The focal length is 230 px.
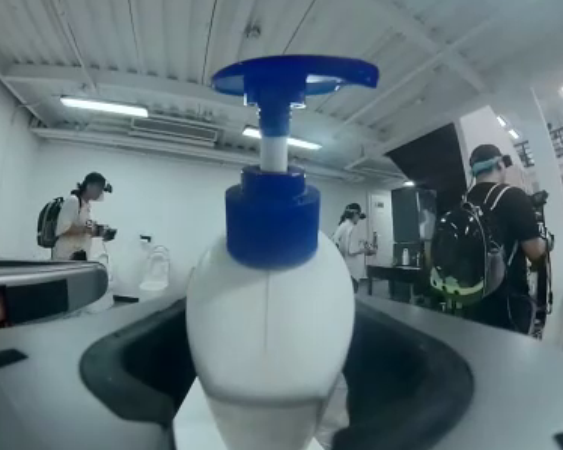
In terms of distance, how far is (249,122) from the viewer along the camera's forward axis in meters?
3.133

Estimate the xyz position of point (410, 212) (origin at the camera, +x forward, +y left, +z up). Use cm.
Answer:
(311.4, -188.6, 12.9)

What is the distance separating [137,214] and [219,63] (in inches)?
104.45

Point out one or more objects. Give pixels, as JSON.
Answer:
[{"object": "white bottle", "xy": [268, 313]}]

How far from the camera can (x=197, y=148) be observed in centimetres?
330.3

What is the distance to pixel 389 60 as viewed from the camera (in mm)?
1769

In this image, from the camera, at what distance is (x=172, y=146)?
3.149 metres

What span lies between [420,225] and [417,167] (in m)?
1.089

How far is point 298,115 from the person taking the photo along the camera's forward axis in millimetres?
2693

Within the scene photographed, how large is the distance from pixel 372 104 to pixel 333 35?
0.951m

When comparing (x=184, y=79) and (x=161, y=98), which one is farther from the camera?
(x=161, y=98)

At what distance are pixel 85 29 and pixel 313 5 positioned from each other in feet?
6.994

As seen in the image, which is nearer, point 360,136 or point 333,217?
point 360,136

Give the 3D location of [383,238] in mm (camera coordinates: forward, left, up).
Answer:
(5138, -2362, -363)

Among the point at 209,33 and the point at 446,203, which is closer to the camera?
the point at 209,33

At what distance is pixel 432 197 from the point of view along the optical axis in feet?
10.367

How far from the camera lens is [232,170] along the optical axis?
12.792 ft

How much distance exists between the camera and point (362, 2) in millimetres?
1029
